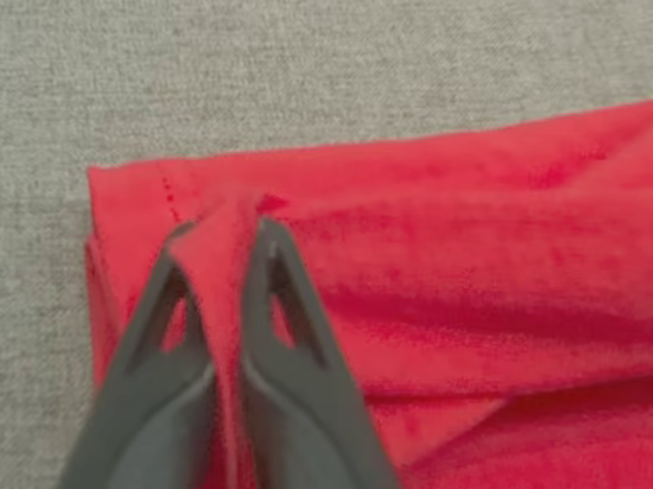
Seen from the camera, the spot at pixel 361,435 lies at a depth of 7 centimeters.
The spot at pixel 299,17 is at a depth of 19 centimeters.
Between the spot at pixel 554,44 and the spot at pixel 73,356, the one more in the foreground is the spot at pixel 73,356.
